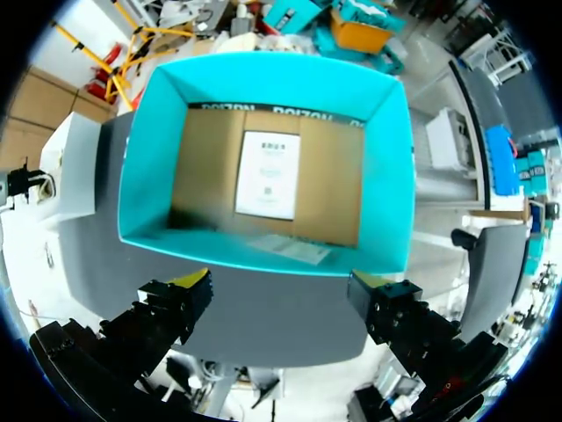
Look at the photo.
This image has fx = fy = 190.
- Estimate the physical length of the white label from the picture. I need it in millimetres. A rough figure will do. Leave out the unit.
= 163
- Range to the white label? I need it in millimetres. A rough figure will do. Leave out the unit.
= 343
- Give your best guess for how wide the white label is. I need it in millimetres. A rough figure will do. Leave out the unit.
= 111
